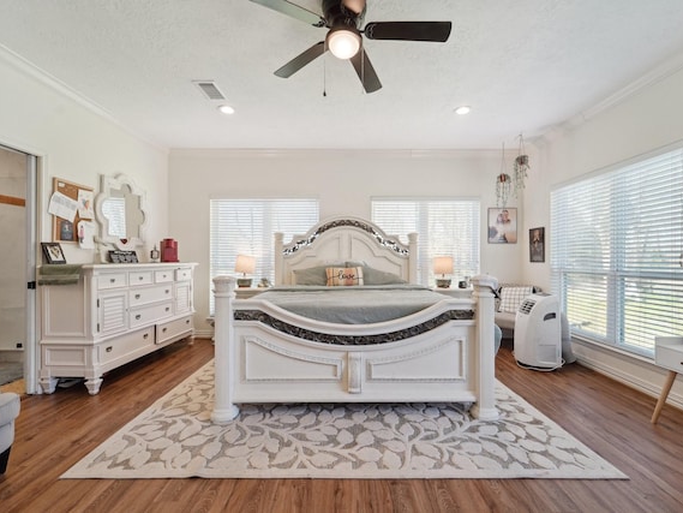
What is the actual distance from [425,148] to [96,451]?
4.67 meters

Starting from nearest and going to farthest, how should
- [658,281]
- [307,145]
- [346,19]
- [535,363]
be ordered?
[346,19] < [658,281] < [535,363] < [307,145]

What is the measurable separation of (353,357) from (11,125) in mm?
3301

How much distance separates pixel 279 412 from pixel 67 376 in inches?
79.2

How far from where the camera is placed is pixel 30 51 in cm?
245

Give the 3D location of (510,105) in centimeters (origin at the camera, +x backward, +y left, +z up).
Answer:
(-321, -174, 155)

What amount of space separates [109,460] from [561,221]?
4905 millimetres

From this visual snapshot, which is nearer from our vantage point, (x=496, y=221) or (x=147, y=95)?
(x=147, y=95)

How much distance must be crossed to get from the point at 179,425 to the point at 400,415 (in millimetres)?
1608

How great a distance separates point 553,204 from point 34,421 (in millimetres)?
5620

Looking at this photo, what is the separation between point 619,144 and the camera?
3.05m

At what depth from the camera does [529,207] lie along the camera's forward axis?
14.8 ft

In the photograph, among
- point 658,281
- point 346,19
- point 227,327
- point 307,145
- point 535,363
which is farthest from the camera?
point 307,145

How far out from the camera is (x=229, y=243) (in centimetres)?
472

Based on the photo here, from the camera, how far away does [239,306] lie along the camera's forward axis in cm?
233

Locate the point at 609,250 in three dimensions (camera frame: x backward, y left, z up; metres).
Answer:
(-3.21, -2.76, 0.06)

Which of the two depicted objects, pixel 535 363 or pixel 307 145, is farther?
pixel 307 145

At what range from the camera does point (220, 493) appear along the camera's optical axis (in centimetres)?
163

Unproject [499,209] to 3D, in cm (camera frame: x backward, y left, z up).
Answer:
(-465, -236, 70)

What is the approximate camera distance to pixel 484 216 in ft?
15.3

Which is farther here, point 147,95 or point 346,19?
point 147,95

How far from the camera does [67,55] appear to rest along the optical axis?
251 centimetres

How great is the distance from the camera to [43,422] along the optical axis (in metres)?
2.33
